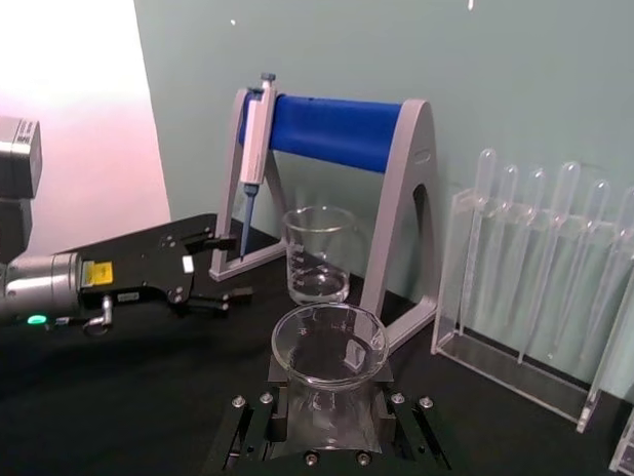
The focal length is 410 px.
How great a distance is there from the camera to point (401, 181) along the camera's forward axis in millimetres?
381

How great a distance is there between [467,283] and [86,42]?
0.871m

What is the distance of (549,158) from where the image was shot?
1.260 feet

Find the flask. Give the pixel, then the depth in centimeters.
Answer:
[329,353], 17.5 centimeters

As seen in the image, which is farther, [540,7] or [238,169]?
[238,169]

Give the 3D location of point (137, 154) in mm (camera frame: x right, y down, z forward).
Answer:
(-434, -203, 968)

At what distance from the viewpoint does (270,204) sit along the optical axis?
0.733 metres

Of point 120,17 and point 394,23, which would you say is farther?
point 120,17

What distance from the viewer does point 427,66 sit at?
17.50 inches

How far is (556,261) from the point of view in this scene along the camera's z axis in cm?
39.5

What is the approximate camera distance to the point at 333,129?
1.461ft

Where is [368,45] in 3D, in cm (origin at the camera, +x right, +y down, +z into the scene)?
(6.3, -23.3, 48.9)

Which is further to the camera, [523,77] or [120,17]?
[120,17]

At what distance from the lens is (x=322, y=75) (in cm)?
55.4

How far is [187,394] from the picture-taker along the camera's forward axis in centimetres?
39.8

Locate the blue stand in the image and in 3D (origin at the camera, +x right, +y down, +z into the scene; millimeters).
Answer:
(339, 131), at (24, -115, 440)

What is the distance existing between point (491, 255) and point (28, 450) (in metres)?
0.479

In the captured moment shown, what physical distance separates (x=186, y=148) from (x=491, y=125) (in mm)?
677

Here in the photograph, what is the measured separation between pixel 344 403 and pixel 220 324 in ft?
1.265
